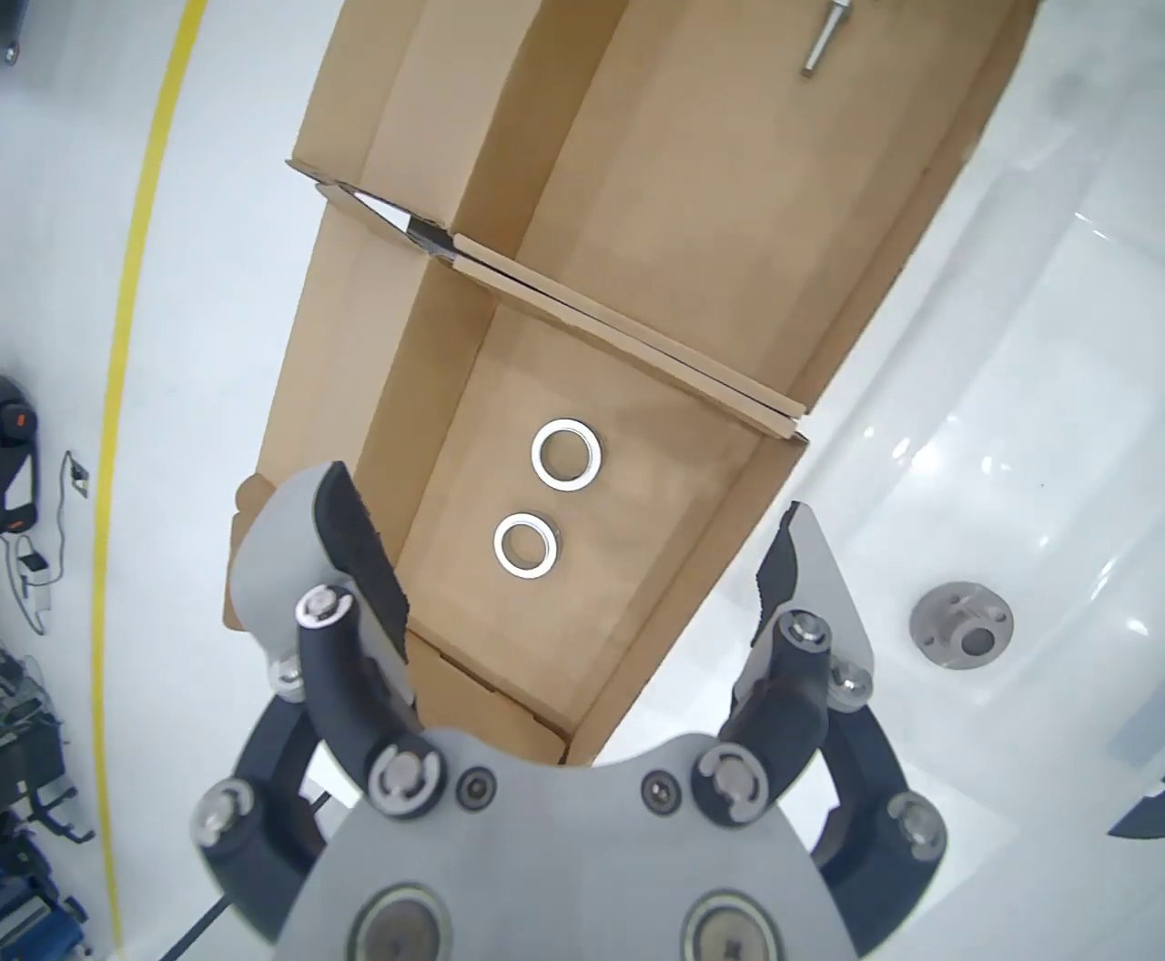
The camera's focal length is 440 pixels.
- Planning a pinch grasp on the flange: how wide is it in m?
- Approx. 0.051m.
